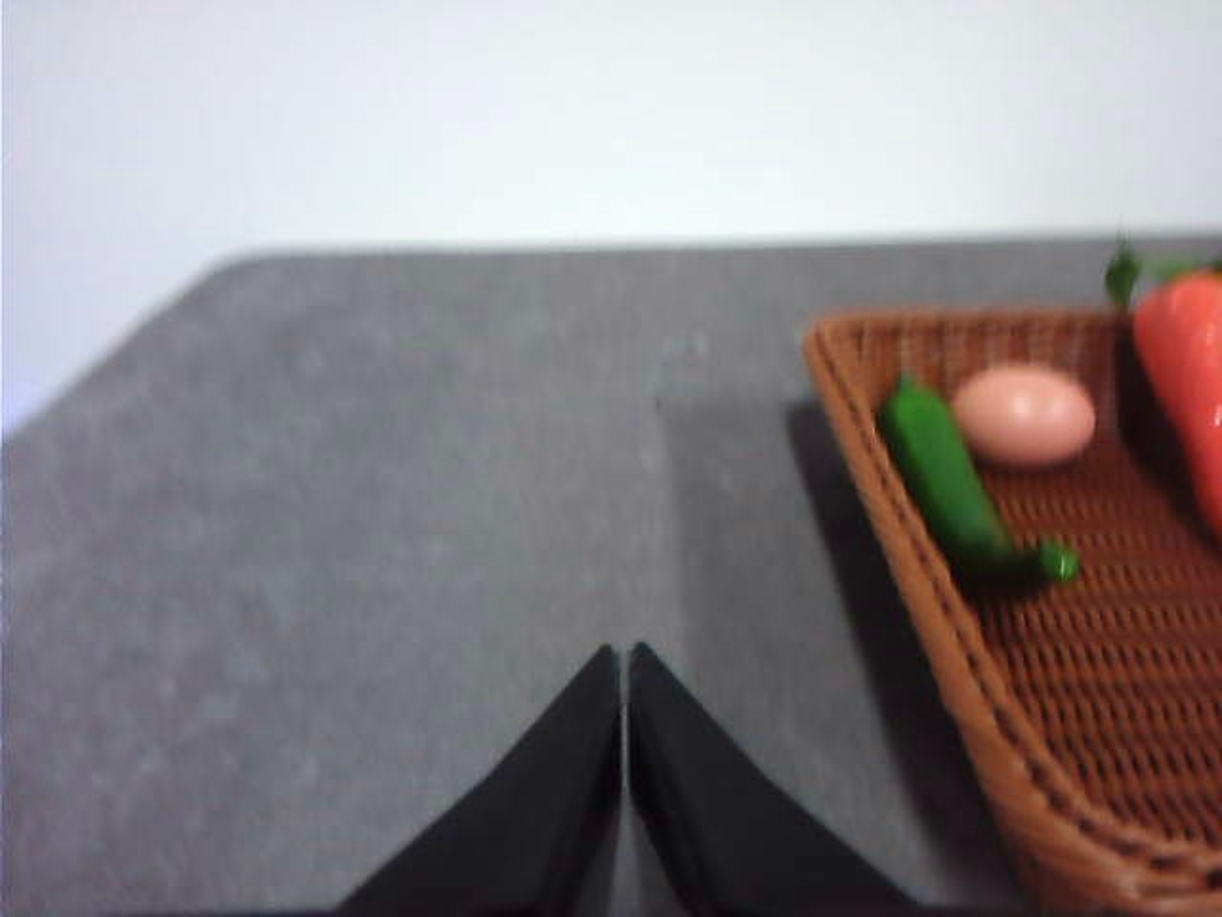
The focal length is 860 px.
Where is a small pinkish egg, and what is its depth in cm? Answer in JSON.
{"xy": [1026, 413], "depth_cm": 36.5}
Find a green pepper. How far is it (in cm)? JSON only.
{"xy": [949, 480], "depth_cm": 33.2}
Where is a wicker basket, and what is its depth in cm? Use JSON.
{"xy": [898, 518], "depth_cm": 26.9}
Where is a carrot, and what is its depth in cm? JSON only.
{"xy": [1184, 373], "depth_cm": 35.3}
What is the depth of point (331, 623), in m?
0.326
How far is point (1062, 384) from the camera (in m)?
0.373
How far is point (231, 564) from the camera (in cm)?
35.7
